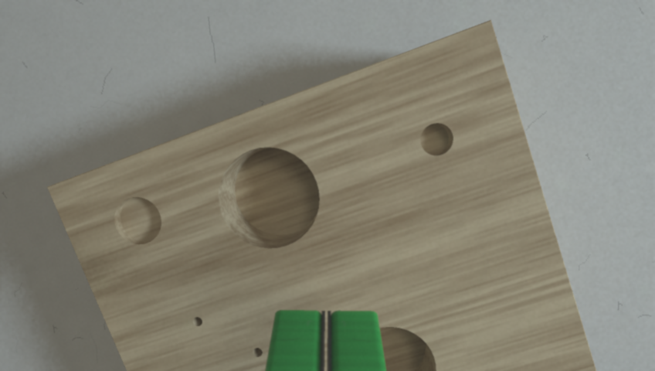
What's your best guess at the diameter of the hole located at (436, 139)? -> Roughly 0.014 m
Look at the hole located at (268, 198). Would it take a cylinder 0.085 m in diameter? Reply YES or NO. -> NO
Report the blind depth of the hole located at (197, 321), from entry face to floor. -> Roughly 0.006 m
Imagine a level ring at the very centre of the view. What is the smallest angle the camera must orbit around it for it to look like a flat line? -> Roughly 83 degrees
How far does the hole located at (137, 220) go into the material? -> Roughly 0.004 m
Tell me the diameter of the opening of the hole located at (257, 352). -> Roughly 0.005 m
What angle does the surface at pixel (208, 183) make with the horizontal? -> Roughly 0 degrees
